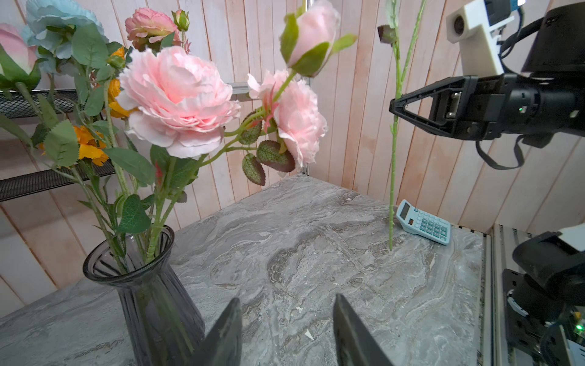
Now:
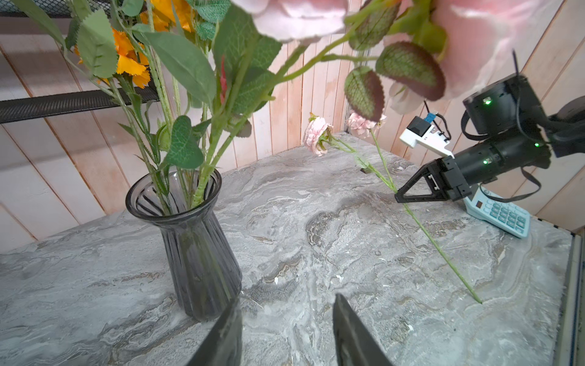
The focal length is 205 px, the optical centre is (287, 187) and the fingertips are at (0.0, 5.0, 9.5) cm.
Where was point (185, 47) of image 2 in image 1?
[131, 154]
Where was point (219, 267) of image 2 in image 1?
[179, 320]
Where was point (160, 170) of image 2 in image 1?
[117, 235]
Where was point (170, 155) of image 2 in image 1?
[121, 225]
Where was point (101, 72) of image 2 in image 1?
[63, 162]
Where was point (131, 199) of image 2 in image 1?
[88, 265]
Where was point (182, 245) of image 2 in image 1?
[140, 303]
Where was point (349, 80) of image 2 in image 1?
[244, 161]
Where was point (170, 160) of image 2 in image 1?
[122, 229]
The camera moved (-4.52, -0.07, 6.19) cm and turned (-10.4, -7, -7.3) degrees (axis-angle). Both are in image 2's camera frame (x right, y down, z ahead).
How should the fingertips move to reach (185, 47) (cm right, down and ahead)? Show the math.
In image 1: (131, 154)
Lens distortion: small, but non-square pixels can throw off triangulation
Depth ~ 10.8 cm
Right of the camera ~ -5.4 cm
Down from the camera ~ -6.9 cm
Offset = (right, down, depth) - fingertips = (-5.4, -6.9, 10.8) - (0.0, 5.0, 9.5) = (-5.4, -11.9, 1.3) cm
Between the fingers? no
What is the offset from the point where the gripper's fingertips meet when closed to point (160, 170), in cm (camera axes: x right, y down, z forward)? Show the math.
In image 1: (117, 235)
Lens distortion: small
Corrected for the turn = (117, 235) rotated by (10.4, 7, 7.3) degrees = (156, 176)
Shift in y = 176 - 170 = 6 px, too small to triangulate
Depth ~ 23.1 cm
Right of the camera ~ -14.3 cm
Down from the camera ~ -1.7 cm
Offset = (right, down, depth) - fingertips = (-14.3, -1.7, 23.1) - (0.0, 5.0, 9.5) = (-14.3, -6.7, 13.6) cm
Between the fingers? no
